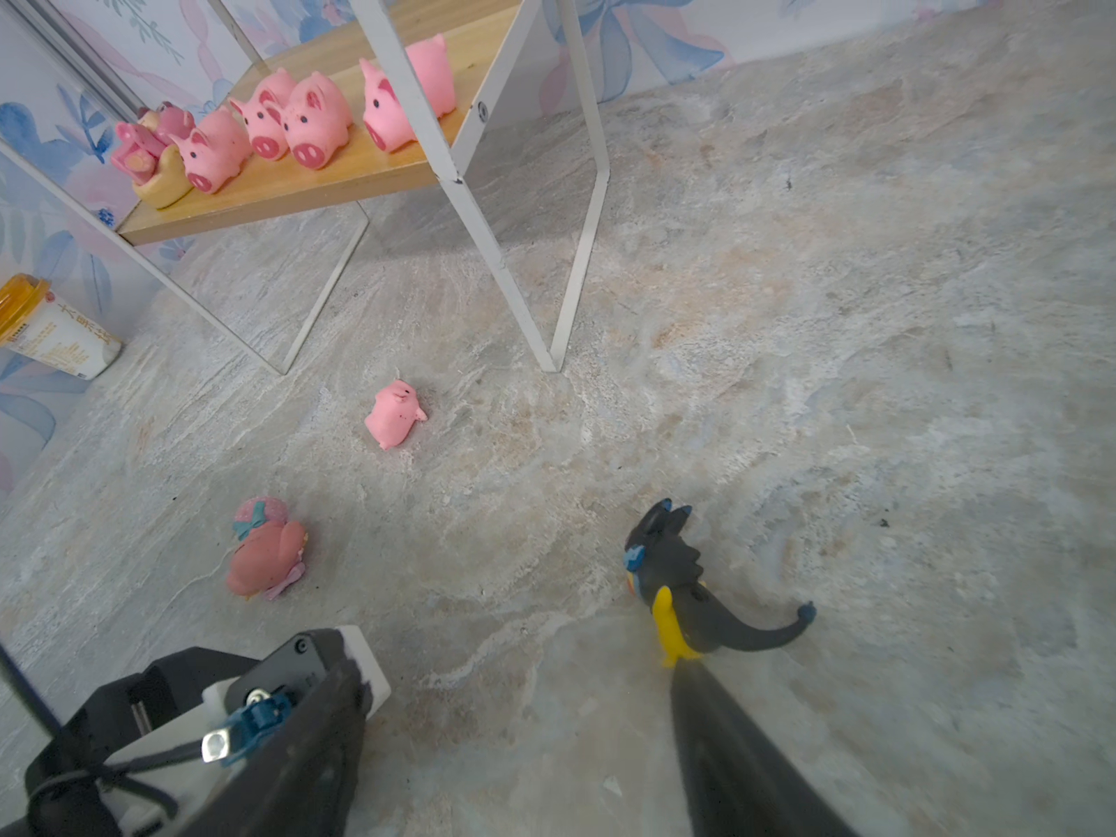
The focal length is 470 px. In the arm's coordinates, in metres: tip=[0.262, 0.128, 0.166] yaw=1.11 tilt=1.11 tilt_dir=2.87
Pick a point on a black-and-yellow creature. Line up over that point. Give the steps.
Black-and-yellow creature: pixel (695, 623)
Spot straight below the gripper: (648, 733)
Offset right in the image ≈ 0.030 m
Offset up in the image ≈ 0.034 m
Image right, in the arm's axes = (cos(yaw), sin(yaw)) = (cos(1.11), sin(1.11)) = (0.445, 0.896)
Image up, in the arm's axes = (-sin(yaw), cos(yaw)) = (-0.896, 0.445)
Move = offset right × image right + offset up × image up = 0.030 × (0.445, 0.896) + 0.034 × (-0.896, 0.445) = (-0.017, 0.042) m
Goal = tip + move = (0.262, 0.128) + (-0.017, 0.042) = (0.245, 0.170) m
Length of the move = √((-0.017)² + 0.042²) = 0.045 m
Lined up already (within 0.02 m)? 0.045 ≥ 0.02, so no
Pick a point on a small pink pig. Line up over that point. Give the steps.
Small pink pig: pixel (397, 411)
Spot straight below the gripper: (648, 733)
Offset right in the image ≈ -0.148 m
Offset up in the image ≈ 0.186 m
Image right, in the arm's axes = (cos(yaw), sin(yaw)) = (cos(1.11), sin(1.11)) = (0.445, 0.896)
Image up, in the arm's axes = (-sin(yaw), cos(yaw)) = (-0.896, 0.445)
Move = offset right × image right + offset up × image up = -0.148 × (0.445, 0.896) + 0.186 × (-0.896, 0.445) = (-0.233, -0.050) m
Goal = tip + move = (0.262, 0.128) + (-0.233, -0.050) = (0.029, 0.078) m
Length of the move = √((-0.233)² + (-0.050)²) = 0.238 m
Lined up already (within 0.02 m)? 0.238 ≥ 0.02, so no
